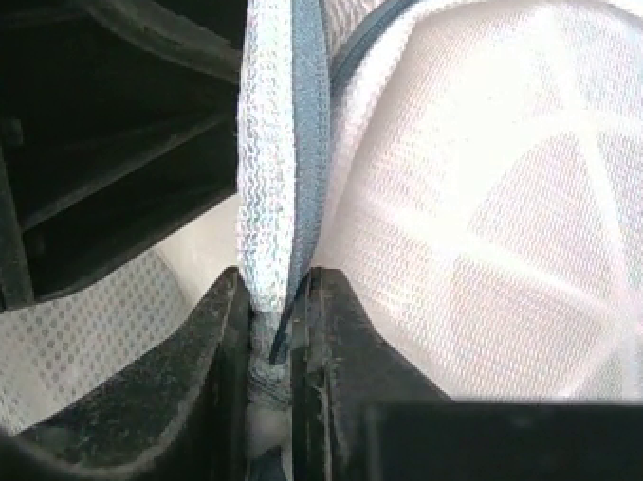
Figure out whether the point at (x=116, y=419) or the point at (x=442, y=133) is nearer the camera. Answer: The point at (x=116, y=419)
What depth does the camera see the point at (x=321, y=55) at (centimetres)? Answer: 13.5cm
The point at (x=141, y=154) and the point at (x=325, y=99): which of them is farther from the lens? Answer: The point at (x=141, y=154)
